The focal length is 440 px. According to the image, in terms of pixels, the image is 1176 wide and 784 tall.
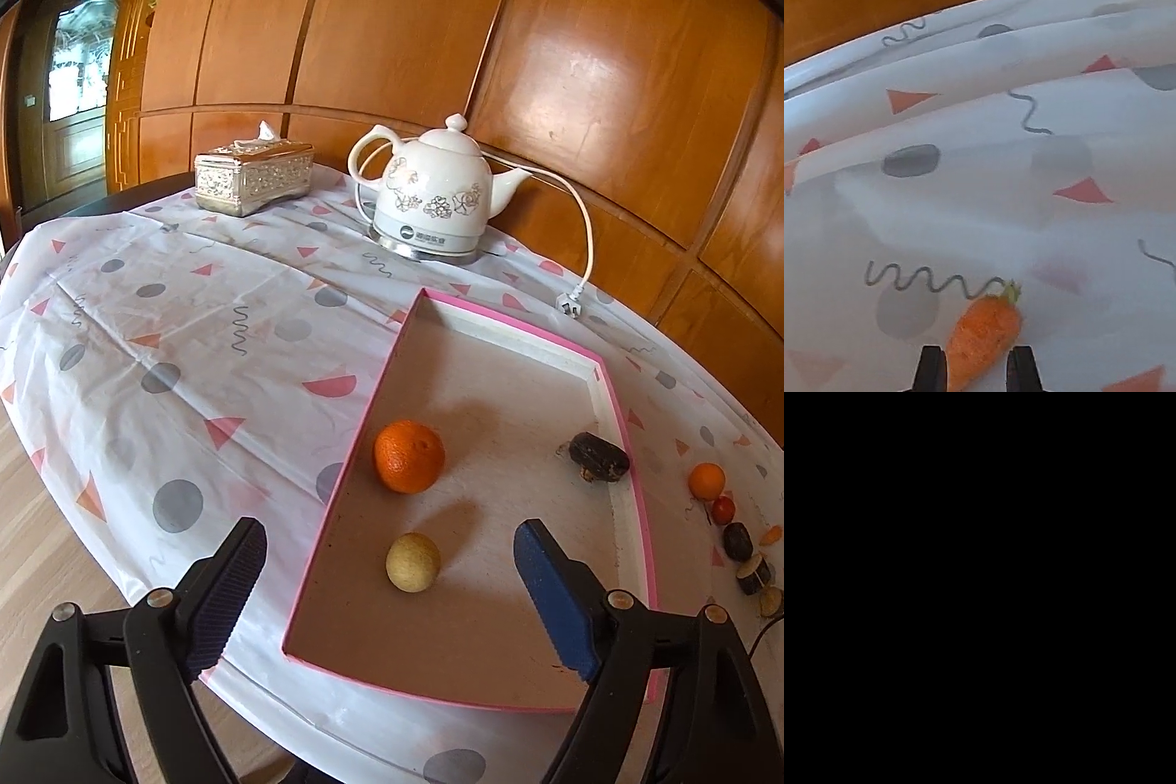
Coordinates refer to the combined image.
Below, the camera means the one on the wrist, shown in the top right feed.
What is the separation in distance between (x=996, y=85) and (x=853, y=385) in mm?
187

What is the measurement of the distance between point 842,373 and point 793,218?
9.5 cm

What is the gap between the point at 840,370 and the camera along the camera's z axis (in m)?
0.17

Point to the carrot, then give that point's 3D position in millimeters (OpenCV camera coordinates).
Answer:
[983,340], at (1, 54, 156)

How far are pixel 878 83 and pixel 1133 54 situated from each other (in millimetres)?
165

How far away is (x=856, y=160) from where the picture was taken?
0.22m

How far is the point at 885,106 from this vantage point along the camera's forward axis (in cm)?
27.5

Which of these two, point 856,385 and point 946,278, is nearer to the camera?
point 856,385

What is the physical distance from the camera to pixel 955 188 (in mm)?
206

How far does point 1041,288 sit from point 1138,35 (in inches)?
7.32

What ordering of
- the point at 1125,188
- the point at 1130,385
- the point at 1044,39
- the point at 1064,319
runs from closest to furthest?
the point at 1130,385, the point at 1064,319, the point at 1125,188, the point at 1044,39

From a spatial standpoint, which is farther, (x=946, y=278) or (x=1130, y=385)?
(x=946, y=278)

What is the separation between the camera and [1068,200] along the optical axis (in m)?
0.19

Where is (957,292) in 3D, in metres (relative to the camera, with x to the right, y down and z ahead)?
(-0.009, 0.042, 0.184)

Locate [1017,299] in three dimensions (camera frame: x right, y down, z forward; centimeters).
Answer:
(1.5, 4.2, 17.6)

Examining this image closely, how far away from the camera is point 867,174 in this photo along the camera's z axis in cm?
22.0

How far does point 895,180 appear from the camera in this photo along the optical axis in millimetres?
215

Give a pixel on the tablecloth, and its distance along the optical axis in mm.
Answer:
[1128,173], 191 mm

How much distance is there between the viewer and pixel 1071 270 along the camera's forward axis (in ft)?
0.57
